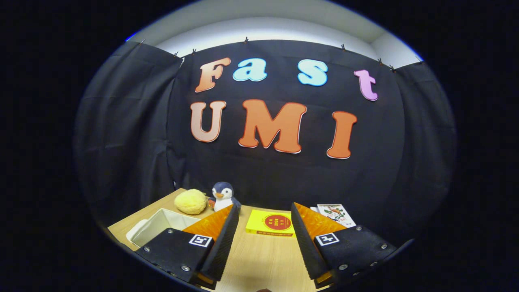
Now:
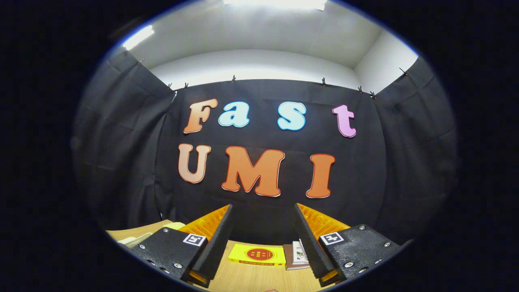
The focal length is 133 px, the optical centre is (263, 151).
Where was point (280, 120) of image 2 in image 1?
[301, 75]
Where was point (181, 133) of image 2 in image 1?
[192, 93]
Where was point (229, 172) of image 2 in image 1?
[246, 126]
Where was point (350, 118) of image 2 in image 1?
[372, 83]
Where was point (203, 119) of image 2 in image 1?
[216, 76]
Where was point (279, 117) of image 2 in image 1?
[300, 72]
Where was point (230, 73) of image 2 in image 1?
[241, 36]
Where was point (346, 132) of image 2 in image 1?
[367, 94]
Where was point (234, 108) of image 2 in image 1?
[250, 64]
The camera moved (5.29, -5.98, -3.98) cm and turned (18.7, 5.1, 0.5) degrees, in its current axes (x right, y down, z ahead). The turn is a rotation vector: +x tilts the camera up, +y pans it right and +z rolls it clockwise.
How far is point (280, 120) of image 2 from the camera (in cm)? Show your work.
Same point in image 1: (301, 75)
Lens distortion: too large to triangulate
Estimated depth ≈ 93.5 cm
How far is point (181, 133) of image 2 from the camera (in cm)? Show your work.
Same point in image 1: (192, 93)
Lens distortion: too large to triangulate
Estimated depth ≈ 109.3 cm
